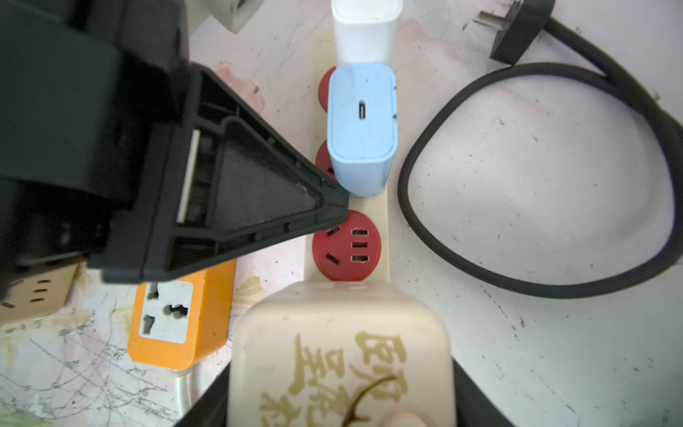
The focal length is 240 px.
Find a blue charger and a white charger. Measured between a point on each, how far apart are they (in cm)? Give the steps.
Blue charger: pixel (361, 122), depth ≈ 9.9 cm
White charger: pixel (364, 33), depth ≈ 10.2 cm
Gap across the image ≈ 3.7 cm
Depth gap = 10.2 - 9.9 = 0.3 cm
Distance = √(gap across the image² + depth gap²) = √(3.7² + 0.3²) = 3.7 cm
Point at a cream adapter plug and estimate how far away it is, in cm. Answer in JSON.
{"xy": [340, 343], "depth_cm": 5.8}
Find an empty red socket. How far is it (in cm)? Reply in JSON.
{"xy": [347, 246], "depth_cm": 12.8}
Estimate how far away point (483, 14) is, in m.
0.167
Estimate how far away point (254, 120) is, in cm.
9.3
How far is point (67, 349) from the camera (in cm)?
19.2
